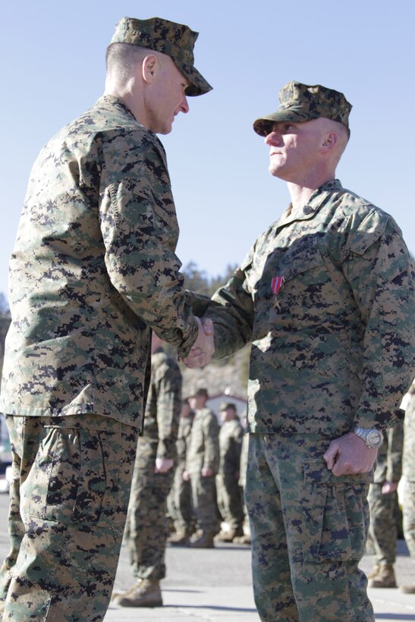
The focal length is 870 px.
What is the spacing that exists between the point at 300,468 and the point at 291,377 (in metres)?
0.40

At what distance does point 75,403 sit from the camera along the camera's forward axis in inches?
118

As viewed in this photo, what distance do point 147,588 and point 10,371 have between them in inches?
158

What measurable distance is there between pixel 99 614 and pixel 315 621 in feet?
2.92

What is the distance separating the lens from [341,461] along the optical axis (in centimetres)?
347

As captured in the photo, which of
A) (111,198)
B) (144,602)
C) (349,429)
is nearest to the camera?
(111,198)

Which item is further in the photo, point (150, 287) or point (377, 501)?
point (377, 501)

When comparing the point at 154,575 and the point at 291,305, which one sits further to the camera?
the point at 154,575

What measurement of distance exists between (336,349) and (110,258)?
115 cm

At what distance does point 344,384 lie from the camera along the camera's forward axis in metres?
3.67

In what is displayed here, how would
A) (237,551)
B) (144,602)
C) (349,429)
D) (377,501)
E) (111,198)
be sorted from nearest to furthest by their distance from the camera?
1. (111,198)
2. (349,429)
3. (144,602)
4. (377,501)
5. (237,551)

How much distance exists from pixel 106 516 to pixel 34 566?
0.95 feet

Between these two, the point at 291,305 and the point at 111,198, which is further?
the point at 291,305

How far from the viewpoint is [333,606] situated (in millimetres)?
3371

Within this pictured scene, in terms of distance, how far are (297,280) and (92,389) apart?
1.18 meters

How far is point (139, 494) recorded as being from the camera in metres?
7.00

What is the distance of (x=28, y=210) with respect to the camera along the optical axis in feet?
10.9

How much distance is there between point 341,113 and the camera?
4.11m

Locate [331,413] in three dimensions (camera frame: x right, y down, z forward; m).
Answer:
(0.52, 0.43, 3.63)

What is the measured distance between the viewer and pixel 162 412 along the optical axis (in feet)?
23.9

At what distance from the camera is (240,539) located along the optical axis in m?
15.0

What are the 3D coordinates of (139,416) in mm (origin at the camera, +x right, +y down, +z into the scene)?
(-248, 385, 3201)

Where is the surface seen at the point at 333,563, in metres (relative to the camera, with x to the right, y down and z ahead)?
(0.49, 0.99, 3.42)
